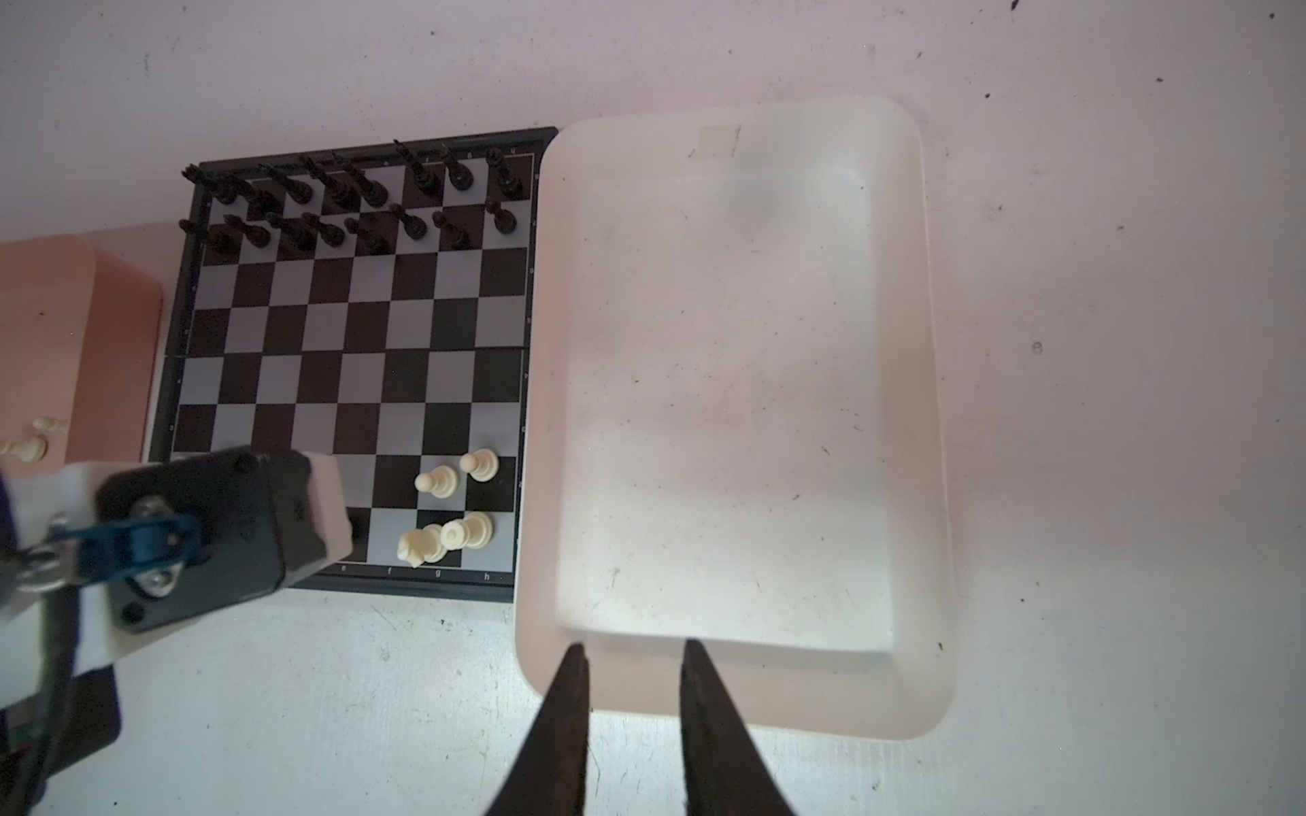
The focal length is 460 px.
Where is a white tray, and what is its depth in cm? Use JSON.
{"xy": [737, 514], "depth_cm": 23.8}
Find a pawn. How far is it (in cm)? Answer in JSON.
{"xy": [478, 463], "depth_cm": 23.5}
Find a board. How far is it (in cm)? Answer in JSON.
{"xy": [360, 355], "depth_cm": 26.6}
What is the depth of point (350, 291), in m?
0.273
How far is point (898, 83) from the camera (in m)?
0.263
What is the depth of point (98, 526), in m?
0.085
